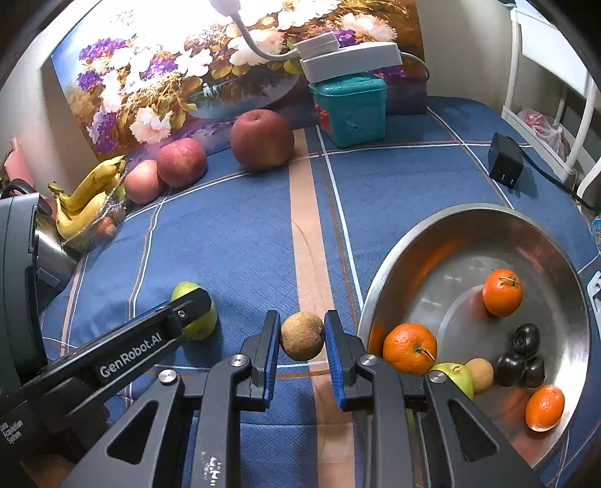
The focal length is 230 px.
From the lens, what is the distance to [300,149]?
274 millimetres

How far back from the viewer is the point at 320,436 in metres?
0.123

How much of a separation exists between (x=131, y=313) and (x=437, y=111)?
0.530 m

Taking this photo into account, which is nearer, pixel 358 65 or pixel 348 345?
pixel 348 345

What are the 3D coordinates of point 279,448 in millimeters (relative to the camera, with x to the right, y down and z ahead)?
(-14, 137, 123)

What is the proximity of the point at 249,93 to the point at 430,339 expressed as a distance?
34.9 cm

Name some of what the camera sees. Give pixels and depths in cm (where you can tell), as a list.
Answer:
- small brown round fruit (302,336): 10.7 cm
- metal bowl (469,210): 14.6 cm
- black adapter (505,165)
- white rack (557,48)

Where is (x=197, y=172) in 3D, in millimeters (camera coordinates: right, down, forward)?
(-142, -119, 284)

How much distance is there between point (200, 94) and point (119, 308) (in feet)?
1.018

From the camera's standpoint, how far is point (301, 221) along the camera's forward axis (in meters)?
0.210

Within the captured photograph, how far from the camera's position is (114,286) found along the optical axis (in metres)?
0.237

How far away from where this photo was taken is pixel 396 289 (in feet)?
0.475

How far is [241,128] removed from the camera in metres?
0.223

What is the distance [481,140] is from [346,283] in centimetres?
30.7

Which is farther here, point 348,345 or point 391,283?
point 391,283

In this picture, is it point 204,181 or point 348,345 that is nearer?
point 348,345

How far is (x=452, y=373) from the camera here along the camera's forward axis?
96mm

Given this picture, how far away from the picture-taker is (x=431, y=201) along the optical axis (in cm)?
19.3
